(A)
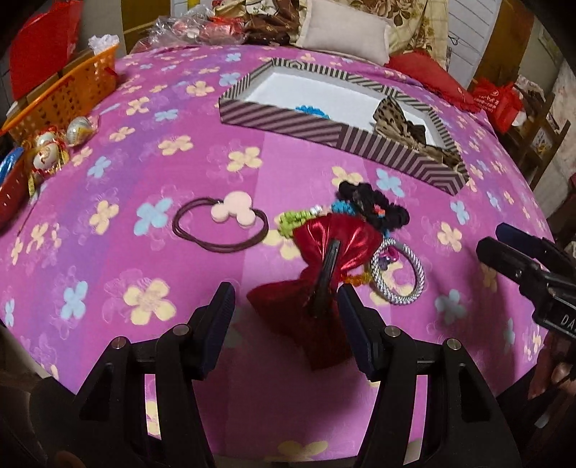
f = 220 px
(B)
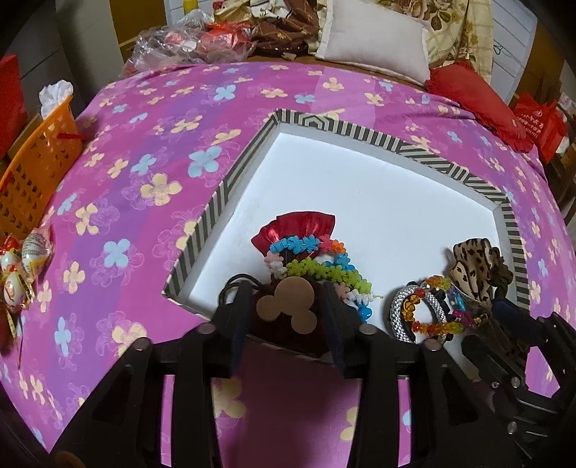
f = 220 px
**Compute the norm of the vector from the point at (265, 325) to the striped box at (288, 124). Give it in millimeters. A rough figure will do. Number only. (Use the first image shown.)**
205

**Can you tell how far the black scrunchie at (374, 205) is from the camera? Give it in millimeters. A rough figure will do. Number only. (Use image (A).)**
175

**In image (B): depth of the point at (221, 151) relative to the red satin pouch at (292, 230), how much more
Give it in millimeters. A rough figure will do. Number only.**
59

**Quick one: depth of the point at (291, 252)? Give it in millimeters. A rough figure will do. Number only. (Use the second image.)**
153

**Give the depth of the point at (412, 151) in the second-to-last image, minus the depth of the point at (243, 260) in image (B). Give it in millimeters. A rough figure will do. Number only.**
31

